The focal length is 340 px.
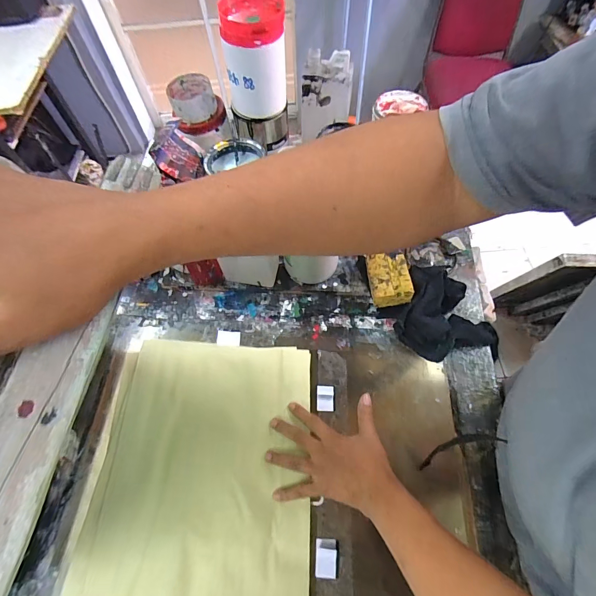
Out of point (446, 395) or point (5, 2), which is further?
point (5, 2)

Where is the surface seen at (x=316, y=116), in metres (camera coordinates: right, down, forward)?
(0.038, -0.367, 0.691)

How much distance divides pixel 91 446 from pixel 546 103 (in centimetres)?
68.4

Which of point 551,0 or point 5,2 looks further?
point 551,0

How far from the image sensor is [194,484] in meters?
0.50

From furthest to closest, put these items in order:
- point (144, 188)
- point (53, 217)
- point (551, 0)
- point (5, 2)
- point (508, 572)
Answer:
point (551, 0), point (5, 2), point (508, 572), point (144, 188), point (53, 217)

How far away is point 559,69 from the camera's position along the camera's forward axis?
0.644ft

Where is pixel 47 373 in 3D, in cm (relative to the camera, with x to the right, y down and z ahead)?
(-13.6, 4.1, 18.7)

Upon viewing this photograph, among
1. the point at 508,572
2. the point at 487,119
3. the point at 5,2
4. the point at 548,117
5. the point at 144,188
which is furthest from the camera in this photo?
the point at 5,2

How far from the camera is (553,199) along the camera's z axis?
0.719ft

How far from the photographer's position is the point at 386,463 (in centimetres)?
45.9

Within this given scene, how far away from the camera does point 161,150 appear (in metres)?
0.58

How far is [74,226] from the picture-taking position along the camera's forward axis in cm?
17.3

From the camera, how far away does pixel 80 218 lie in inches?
6.92

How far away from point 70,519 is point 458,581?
52.2 cm

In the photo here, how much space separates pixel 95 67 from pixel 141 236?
2.06m

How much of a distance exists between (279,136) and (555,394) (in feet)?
2.09

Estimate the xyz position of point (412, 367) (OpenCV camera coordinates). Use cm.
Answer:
(19.6, 11.8, 58.6)

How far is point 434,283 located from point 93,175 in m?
0.61

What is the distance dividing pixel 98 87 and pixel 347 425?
2.06 m

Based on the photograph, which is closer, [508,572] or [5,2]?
[508,572]

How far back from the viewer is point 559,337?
11.42 inches

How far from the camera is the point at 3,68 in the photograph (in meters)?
1.21
